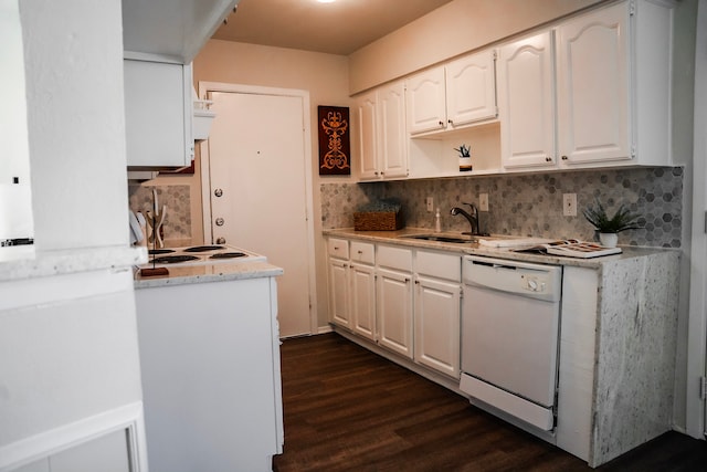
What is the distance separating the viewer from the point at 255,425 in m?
2.21

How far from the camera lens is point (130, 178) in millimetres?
3078

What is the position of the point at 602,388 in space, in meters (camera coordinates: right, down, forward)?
(1.11, 0.68, 2.20)

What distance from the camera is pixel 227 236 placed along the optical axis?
159 inches

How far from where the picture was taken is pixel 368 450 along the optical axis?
2408 mm

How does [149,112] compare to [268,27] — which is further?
[268,27]

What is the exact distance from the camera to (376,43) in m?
4.08

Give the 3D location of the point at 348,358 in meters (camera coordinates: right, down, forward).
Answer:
(-0.04, 0.94, 3.79)

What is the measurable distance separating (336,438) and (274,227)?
6.91 feet

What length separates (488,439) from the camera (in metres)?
2.48

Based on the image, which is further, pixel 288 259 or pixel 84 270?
pixel 288 259

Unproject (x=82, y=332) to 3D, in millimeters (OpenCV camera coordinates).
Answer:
(-490, 174, 892)

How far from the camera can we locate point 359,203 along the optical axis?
458 centimetres

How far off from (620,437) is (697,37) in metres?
1.92

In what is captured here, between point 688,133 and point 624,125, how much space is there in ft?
1.18

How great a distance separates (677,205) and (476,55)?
1.42 m

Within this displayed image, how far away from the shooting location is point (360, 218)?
4289 mm

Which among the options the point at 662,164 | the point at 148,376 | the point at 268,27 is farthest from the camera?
the point at 268,27

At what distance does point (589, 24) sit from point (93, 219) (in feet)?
7.97

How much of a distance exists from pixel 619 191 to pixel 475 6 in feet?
4.66

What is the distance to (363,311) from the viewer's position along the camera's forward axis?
154 inches

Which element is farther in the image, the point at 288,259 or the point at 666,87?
the point at 288,259

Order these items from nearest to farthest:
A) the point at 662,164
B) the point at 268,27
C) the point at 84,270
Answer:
the point at 84,270, the point at 662,164, the point at 268,27
